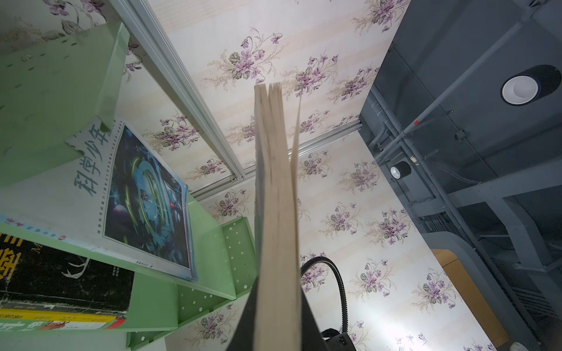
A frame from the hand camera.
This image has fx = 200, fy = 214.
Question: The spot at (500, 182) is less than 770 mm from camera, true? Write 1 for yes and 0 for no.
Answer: 0

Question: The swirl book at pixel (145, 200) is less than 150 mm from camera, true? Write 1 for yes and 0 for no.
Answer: 0

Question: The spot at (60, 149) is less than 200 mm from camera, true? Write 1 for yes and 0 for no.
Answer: 1

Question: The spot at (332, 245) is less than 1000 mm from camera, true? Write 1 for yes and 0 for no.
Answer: 1

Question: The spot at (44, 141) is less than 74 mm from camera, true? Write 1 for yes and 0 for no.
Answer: 0

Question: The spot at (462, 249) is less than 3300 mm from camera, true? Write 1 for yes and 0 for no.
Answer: 1

